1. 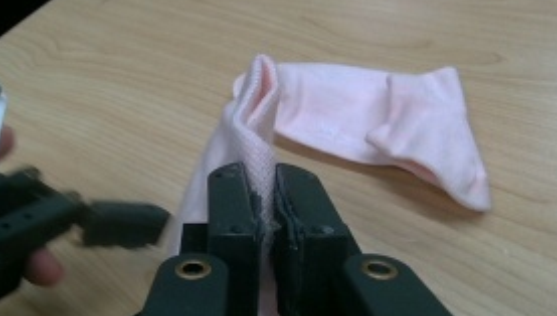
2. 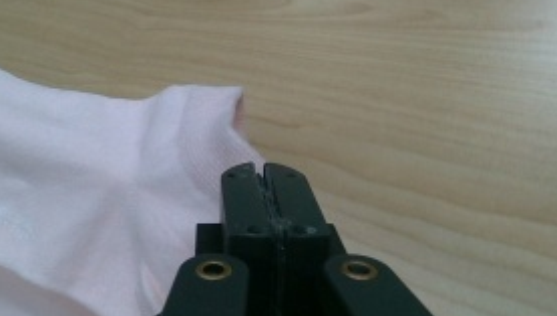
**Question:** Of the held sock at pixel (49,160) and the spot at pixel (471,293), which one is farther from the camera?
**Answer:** the spot at pixel (471,293)

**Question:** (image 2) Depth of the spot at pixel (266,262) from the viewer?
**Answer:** 7.8 centimetres

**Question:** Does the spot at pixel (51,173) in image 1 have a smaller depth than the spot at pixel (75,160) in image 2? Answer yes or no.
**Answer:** no

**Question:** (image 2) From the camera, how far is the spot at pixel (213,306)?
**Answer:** 6.1 centimetres

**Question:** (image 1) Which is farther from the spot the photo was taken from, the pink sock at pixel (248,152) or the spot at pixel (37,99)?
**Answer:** the spot at pixel (37,99)

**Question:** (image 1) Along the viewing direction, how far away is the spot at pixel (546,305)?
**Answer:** 18.6 centimetres

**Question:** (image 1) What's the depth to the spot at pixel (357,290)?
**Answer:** 6.5 centimetres

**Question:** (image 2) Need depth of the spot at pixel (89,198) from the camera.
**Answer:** 12.2 centimetres

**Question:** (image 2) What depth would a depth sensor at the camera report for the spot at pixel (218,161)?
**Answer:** 11.8 centimetres

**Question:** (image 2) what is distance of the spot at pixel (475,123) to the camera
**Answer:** 19.9 centimetres

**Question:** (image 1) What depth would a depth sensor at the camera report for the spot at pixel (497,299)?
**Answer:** 18.9 centimetres

